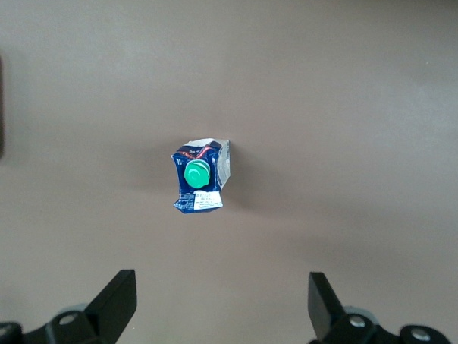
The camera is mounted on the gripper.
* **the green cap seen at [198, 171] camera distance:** 355 mm.
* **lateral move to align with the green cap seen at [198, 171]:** Left 43 mm.
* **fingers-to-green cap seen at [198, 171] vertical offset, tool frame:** Up 38 mm.
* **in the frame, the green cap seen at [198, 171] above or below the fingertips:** Above.
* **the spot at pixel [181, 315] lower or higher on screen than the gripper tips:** Lower.
